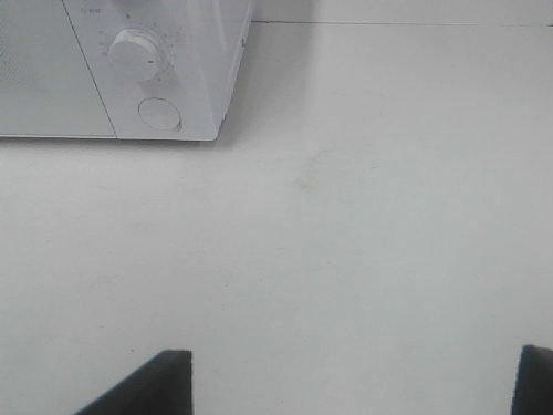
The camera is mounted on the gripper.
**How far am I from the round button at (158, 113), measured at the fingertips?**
I'd put it at 43.3 cm.

